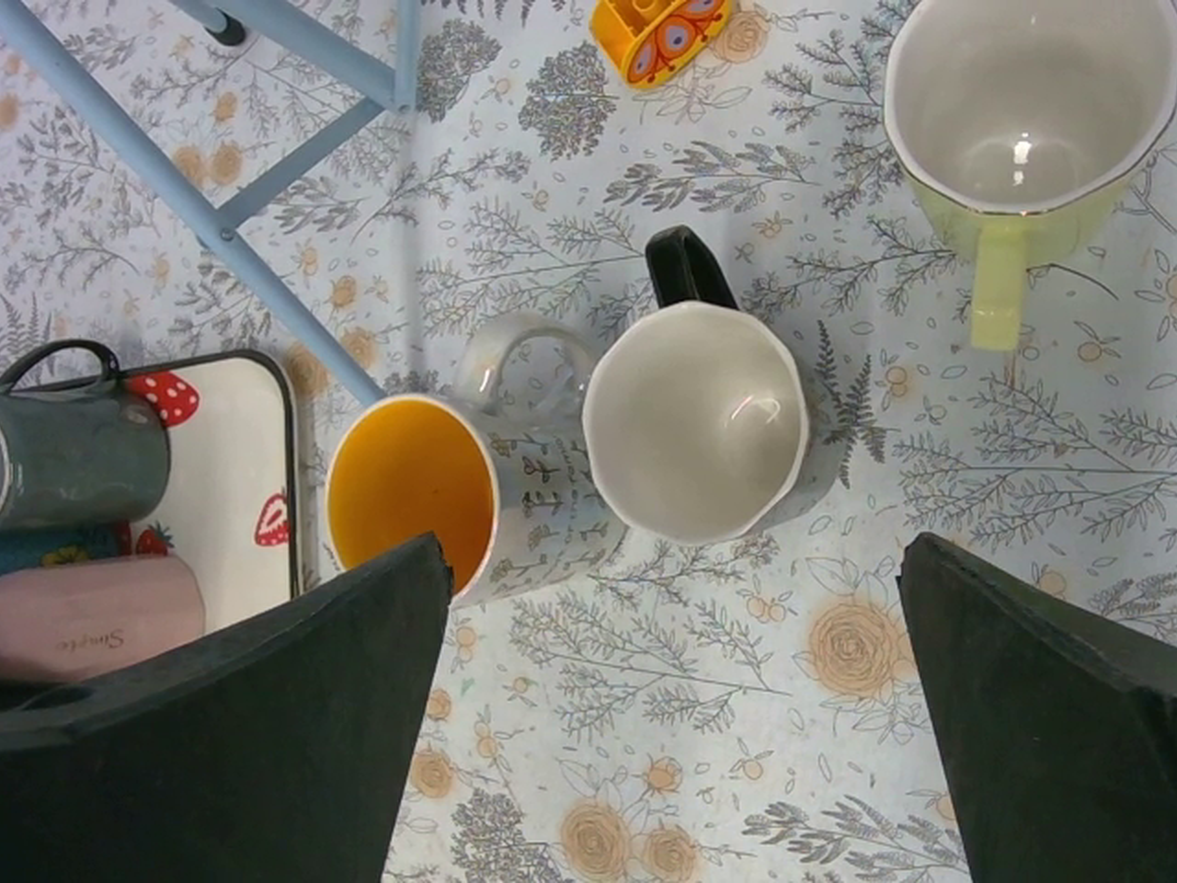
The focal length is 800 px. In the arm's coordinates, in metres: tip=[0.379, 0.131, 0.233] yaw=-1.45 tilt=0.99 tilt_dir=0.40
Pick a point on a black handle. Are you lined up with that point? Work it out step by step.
Black handle: pixel (683, 265)
Going straight down, the gripper lands at: (875, 516)
Error right in the image ~ -0.051 m
Error up in the image ~ 0.093 m
Image right, in the arm's axes = (cos(yaw), sin(yaw)) = (cos(-1.45), sin(-1.45)) = (0.121, -0.993)
Image up, in the arm's axes = (-sin(yaw), cos(yaw)) = (0.993, 0.121)
Move = error right * image right + error up * image up = -0.051 * (0.121, -0.993) + 0.093 * (0.993, 0.121) = (0.086, 0.062) m
Goal = tip + move = (0.379, 0.131) + (0.086, 0.062) = (0.465, 0.193) m
Length of the move = sqrt(0.086**2 + 0.062**2) = 0.106 m
Lined up (within 0.02 m)? 0.106 >= 0.02, so no
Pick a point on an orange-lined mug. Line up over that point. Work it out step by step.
Orange-lined mug: pixel (455, 470)
Going straight down, the gripper lands at: (875, 516)
Error right in the image ~ -0.189 m
Error up in the image ~ 0.023 m
Image right, in the arm's axes = (cos(yaw), sin(yaw)) = (cos(-1.45), sin(-1.45)) = (0.121, -0.993)
Image up, in the arm's axes = (-sin(yaw), cos(yaw)) = (0.993, 0.121)
Move = error right * image right + error up * image up = -0.189 * (0.121, -0.993) + 0.023 * (0.993, 0.121) = (0.000, 0.190) m
Goal = tip + move = (0.379, 0.131) + (0.000, 0.190) = (0.379, 0.321) m
Length of the move = sqrt(0.000**2 + 0.190**2) = 0.190 m
Lined up to begin with (within 0.02 m)? 0.190 >= 0.02, so no
